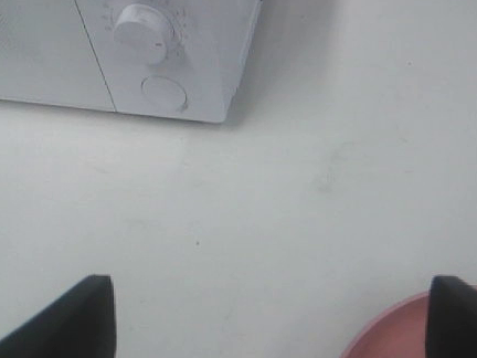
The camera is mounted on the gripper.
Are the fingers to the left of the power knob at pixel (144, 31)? No.
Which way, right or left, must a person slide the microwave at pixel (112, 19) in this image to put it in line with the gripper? Right.
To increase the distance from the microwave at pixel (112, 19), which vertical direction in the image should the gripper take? Down.
